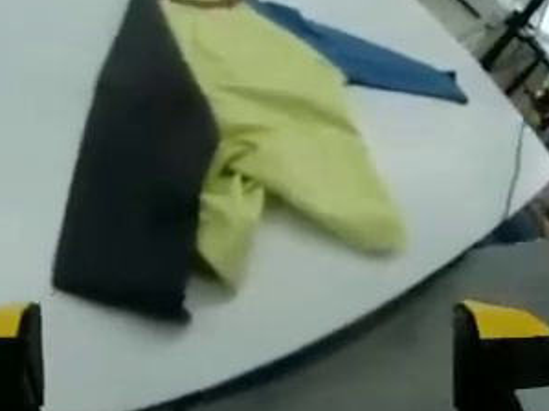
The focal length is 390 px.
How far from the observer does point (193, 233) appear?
26.5cm

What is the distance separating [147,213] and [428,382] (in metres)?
0.290

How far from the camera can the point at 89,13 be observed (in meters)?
0.371

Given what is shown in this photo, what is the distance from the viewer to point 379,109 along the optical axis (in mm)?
494

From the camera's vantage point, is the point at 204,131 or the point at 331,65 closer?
the point at 204,131

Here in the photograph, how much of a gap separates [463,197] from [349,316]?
0.861 feet

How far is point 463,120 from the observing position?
0.594m

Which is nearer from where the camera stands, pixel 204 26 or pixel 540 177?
pixel 204 26

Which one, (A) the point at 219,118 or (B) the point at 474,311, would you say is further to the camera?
(A) the point at 219,118

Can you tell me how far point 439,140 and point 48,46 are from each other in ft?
1.687

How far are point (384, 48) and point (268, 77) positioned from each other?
297 mm

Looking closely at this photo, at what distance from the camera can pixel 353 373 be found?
307 millimetres

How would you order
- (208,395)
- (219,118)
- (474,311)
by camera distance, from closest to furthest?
(474,311) < (208,395) < (219,118)

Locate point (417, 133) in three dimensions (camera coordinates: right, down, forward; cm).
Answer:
(19.9, -9.4, 50.5)

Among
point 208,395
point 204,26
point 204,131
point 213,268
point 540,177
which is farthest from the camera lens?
point 540,177

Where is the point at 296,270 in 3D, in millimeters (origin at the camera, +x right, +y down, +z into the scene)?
(18, 54, 317)

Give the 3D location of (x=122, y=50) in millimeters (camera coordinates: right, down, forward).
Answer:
(-152, -151, 343)

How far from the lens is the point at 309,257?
0.327 metres

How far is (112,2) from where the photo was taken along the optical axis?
0.399m

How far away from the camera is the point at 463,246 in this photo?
1.377ft

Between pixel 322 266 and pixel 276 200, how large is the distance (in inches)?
2.79

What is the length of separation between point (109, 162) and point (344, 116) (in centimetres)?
25.6

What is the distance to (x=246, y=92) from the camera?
1.286 feet
